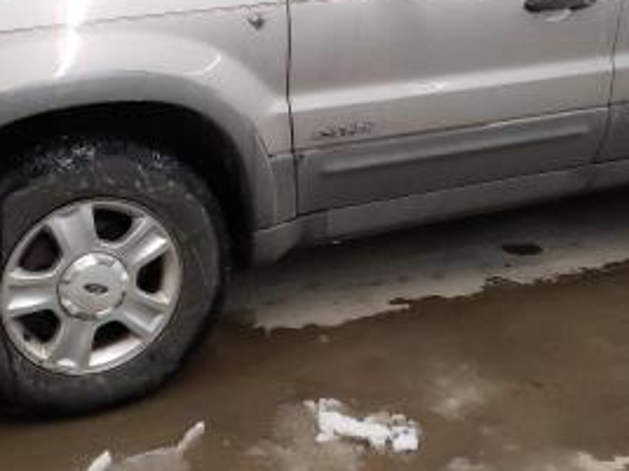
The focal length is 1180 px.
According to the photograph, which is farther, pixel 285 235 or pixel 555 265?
pixel 555 265

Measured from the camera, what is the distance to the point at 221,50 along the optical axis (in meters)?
3.12

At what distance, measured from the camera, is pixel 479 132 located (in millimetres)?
3585

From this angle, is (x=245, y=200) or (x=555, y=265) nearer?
(x=245, y=200)

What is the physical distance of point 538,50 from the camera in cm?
359

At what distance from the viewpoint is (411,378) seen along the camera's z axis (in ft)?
11.7

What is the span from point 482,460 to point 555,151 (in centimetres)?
111

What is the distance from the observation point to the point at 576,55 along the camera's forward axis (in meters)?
3.66

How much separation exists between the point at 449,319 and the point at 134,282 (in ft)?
3.85

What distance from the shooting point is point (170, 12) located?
3.04m

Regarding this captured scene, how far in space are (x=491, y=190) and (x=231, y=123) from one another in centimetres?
99

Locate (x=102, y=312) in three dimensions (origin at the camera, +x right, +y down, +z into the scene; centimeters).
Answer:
(-56, 20, 319)

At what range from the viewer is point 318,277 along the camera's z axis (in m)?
4.24

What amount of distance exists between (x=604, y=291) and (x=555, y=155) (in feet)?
2.06

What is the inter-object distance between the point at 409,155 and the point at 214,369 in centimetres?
86

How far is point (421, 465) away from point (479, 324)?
2.84 ft

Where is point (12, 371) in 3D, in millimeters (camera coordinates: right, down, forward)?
(-780, 348, 3140)

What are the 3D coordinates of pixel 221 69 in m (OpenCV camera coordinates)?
(-0.25, -0.44, 3.12)

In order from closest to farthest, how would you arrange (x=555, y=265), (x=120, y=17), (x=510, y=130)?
(x=120, y=17)
(x=510, y=130)
(x=555, y=265)

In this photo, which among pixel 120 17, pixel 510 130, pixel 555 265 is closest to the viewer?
pixel 120 17

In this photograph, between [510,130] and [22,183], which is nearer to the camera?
[22,183]

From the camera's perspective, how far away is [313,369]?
361 centimetres

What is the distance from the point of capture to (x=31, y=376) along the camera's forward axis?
10.4ft
